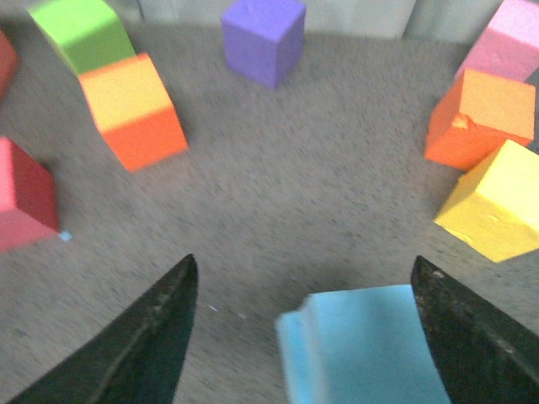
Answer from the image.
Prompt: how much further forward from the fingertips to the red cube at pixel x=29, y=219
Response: 0.129 meters

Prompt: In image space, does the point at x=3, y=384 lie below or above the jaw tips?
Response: below

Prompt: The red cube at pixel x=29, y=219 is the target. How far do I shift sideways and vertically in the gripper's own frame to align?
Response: 0.184 meters to the left / 0.060 meters down

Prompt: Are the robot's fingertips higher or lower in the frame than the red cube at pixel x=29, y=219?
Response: lower

